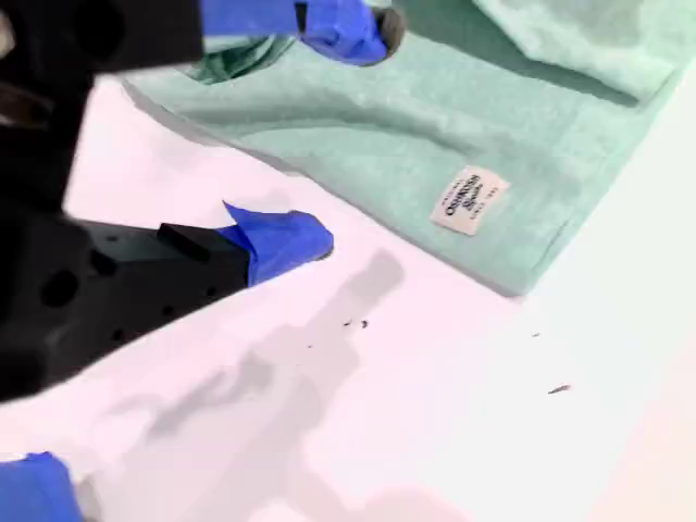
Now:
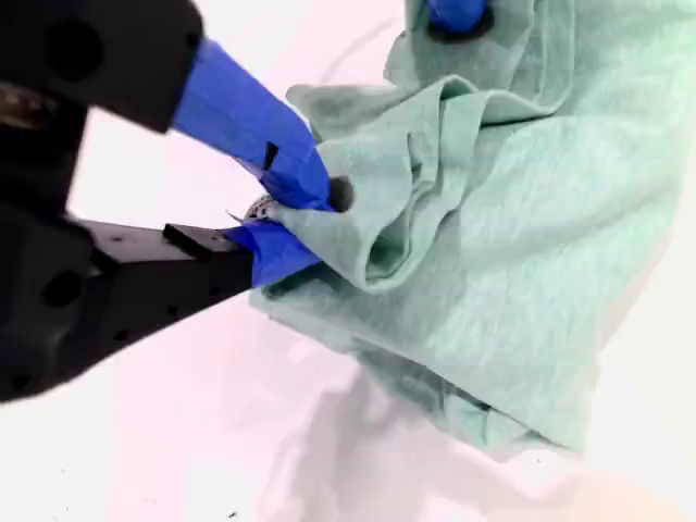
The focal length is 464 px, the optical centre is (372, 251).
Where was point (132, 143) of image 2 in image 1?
out of view
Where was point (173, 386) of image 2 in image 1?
out of view
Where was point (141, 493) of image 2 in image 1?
out of view
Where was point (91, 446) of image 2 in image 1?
out of view
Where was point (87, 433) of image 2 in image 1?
out of view
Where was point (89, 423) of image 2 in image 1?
out of view
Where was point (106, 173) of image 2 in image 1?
out of view
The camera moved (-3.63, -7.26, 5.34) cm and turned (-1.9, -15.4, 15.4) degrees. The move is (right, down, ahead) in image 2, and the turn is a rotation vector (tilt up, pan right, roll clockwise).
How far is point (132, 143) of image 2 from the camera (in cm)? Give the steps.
Same point in image 1: out of view, so can't triangulate
Depth by eye ≈ 28.3 cm
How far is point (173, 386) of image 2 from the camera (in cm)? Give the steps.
Same point in image 1: out of view, so can't triangulate
Depth by eye ≈ 24.1 cm
